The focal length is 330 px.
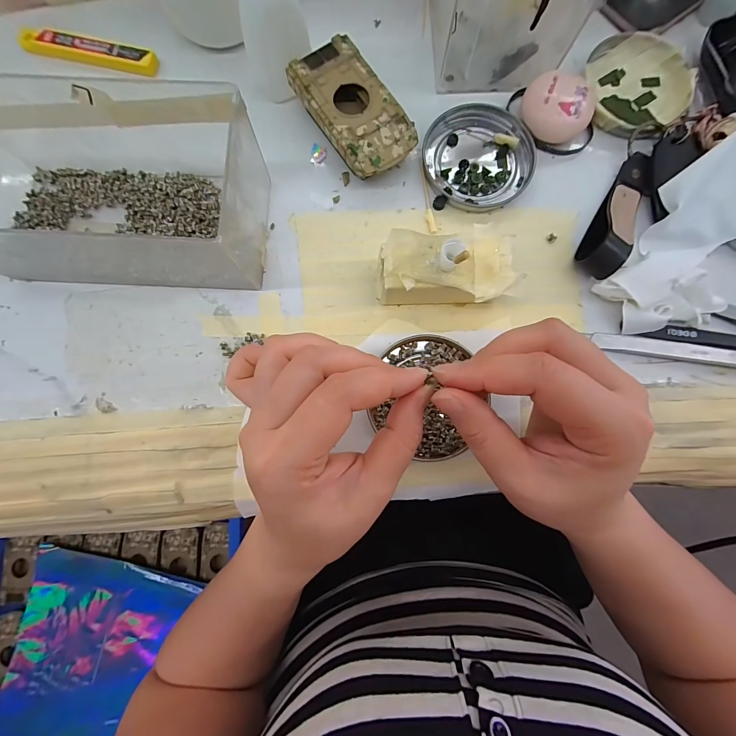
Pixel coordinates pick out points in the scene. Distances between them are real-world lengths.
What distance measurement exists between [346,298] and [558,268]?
15.3 centimetres

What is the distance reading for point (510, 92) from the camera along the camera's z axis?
256 millimetres

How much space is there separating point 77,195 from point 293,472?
0.26 m

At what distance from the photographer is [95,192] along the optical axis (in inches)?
9.28

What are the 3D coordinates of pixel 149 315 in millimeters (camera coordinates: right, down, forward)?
(-151, -36, 231)

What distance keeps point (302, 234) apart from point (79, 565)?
0.56 m

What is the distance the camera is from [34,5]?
257 millimetres

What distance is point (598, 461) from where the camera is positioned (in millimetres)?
137

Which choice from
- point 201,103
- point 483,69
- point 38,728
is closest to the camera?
point 201,103

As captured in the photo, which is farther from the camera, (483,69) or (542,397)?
(483,69)

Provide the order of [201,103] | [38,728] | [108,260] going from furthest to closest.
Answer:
1. [38,728]
2. [108,260]
3. [201,103]

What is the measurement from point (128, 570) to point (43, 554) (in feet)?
0.41

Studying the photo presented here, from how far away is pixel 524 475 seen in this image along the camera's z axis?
5.82 inches

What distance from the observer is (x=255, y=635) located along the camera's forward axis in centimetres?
22.0

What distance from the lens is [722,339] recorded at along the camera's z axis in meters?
0.23

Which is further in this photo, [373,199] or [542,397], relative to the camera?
[373,199]

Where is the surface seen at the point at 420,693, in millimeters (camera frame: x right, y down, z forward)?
(27, 167, 172)

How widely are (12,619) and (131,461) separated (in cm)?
50.7

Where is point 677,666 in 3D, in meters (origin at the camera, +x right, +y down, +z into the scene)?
(0.209, 0.201, 0.226)

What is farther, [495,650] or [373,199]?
[373,199]

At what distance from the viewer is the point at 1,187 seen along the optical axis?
8.69 inches

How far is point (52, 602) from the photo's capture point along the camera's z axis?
18.08 inches

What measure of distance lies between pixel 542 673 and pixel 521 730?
3.2 centimetres
